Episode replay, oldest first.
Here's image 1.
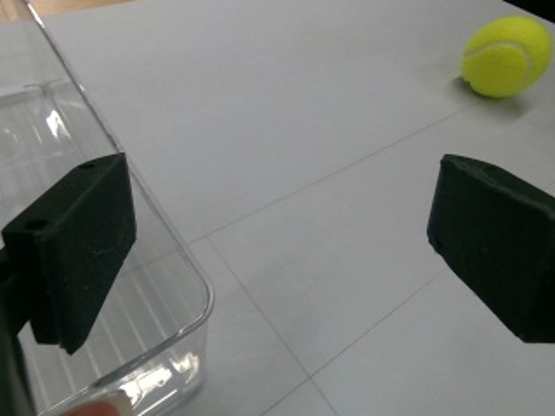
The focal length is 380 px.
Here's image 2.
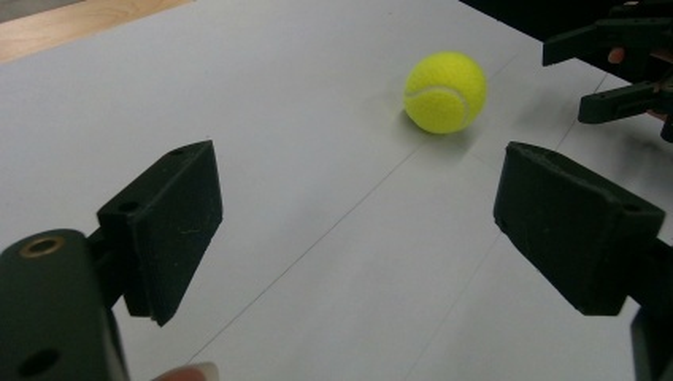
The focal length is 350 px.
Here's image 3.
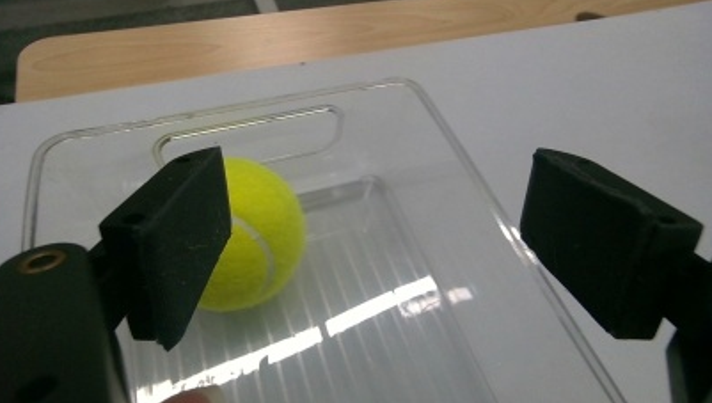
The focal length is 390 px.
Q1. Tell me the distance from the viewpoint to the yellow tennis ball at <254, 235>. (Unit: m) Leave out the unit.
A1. 0.148

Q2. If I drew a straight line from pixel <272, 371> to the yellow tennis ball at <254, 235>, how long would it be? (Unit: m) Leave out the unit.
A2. 0.067

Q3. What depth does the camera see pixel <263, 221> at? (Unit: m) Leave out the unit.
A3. 0.150

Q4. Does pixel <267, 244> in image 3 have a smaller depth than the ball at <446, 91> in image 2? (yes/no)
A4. yes

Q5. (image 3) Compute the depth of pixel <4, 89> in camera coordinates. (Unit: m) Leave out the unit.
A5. 1.136

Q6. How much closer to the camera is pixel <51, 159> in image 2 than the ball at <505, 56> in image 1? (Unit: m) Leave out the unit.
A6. 0.079

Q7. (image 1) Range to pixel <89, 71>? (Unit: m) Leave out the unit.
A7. 0.293

